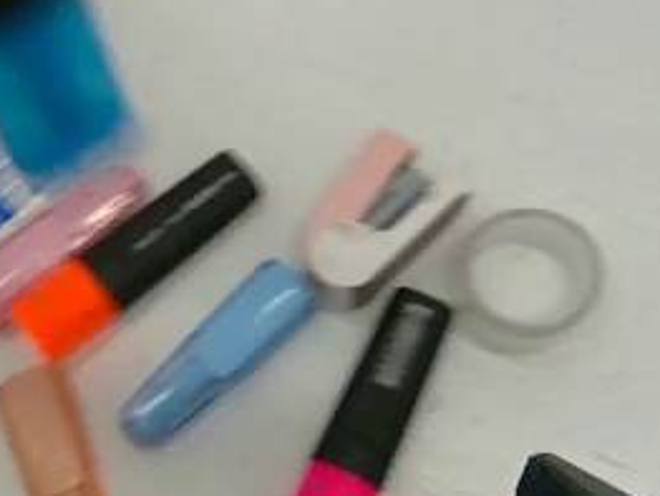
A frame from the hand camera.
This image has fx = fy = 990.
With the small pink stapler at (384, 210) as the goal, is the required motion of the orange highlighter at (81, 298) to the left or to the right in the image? Right.
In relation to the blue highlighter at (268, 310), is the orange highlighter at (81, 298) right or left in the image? Left.
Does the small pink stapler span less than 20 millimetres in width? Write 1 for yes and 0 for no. 0
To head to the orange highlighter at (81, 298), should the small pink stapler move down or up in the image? Down.
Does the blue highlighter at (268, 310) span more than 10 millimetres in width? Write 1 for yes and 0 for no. 1
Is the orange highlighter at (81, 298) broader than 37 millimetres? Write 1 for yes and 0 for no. 0
